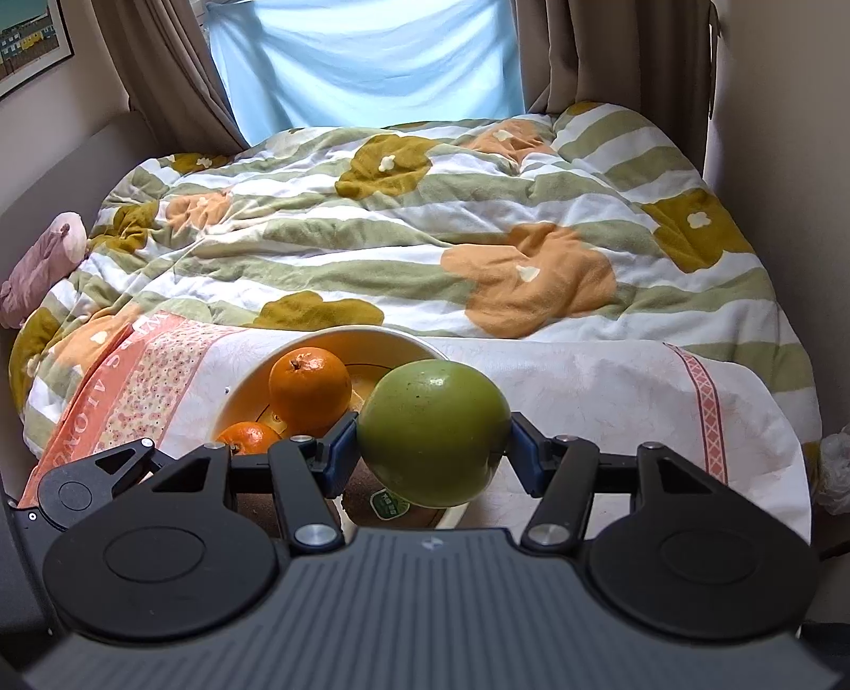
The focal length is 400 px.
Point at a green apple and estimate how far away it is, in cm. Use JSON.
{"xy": [435, 422], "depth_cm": 11.1}
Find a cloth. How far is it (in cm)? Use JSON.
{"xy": [642, 56], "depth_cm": 82.1}
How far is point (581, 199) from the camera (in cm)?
67.7
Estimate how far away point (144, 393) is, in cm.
34.1
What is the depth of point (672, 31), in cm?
73.5
